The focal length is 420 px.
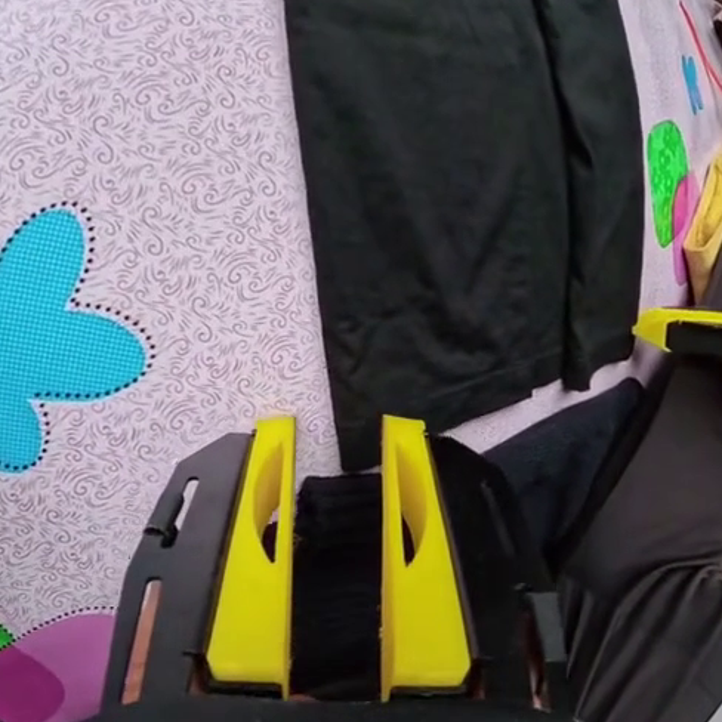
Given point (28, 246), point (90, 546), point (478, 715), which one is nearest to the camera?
point (478, 715)

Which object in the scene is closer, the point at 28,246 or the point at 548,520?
the point at 28,246

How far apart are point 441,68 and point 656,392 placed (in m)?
0.403

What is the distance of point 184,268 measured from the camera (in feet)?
0.504

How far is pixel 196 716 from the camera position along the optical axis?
4.0 cm

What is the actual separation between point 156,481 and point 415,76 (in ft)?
0.737

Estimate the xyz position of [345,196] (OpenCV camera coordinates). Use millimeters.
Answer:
(-6, -74, 181)

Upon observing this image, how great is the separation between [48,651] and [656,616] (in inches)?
15.67

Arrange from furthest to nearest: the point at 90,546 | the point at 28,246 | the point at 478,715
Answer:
the point at 90,546 > the point at 28,246 > the point at 478,715

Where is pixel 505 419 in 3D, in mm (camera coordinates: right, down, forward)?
(102, 39, 283)

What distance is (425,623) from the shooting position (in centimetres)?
6.3

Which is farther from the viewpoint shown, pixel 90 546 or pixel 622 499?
pixel 622 499

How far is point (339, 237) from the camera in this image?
0.603 feet

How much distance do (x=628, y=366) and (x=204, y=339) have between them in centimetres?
40.3

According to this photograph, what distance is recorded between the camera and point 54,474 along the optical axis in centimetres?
13.7

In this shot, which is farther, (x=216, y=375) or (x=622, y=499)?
(x=622, y=499)

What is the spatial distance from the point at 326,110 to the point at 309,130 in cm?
1.2

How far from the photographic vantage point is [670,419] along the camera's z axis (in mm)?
352

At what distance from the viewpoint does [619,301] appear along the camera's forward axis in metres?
0.325

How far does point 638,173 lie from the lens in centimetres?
30.0

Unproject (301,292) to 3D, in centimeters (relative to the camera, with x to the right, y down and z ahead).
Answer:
(-2.6, -3.1, 18.2)

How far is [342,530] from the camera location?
0.201m

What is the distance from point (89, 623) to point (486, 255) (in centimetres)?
29.1
